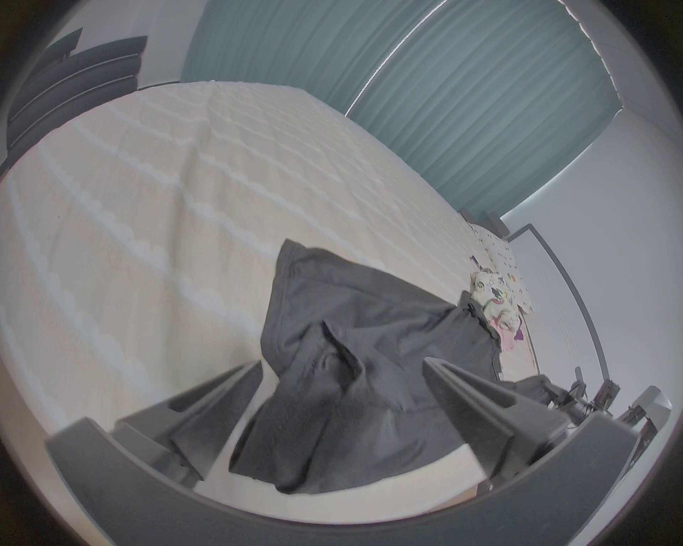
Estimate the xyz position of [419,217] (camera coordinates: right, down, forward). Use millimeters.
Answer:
(243, -174, 530)

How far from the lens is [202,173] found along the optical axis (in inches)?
6.90

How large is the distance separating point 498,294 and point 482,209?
157.8 centimetres

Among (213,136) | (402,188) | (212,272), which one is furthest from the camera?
(402,188)

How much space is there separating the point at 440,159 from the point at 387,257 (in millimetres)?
1509

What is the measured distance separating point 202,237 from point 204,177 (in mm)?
93

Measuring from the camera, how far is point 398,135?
1182mm

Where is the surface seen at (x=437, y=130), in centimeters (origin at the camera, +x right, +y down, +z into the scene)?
(73.3, -108.8, 108.6)

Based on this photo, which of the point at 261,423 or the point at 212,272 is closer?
the point at 261,423

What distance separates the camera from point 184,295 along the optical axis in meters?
0.117

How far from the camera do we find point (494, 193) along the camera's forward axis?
134.2 centimetres

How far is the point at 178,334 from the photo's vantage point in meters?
0.101

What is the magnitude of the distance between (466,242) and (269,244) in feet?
3.119

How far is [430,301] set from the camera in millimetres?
285

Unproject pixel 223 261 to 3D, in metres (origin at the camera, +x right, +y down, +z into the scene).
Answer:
(-0.104, -0.011, 0.149)

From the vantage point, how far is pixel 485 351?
0.346m

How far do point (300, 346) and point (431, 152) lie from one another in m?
1.675

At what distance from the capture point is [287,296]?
162 millimetres

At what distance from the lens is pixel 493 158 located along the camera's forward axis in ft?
3.607

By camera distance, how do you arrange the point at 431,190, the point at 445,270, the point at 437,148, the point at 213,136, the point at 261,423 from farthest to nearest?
the point at 437,148
the point at 431,190
the point at 445,270
the point at 213,136
the point at 261,423

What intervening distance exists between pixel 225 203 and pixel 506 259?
1.608 meters

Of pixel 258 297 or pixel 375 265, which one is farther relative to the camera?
pixel 375 265

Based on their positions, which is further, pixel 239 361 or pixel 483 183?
pixel 483 183
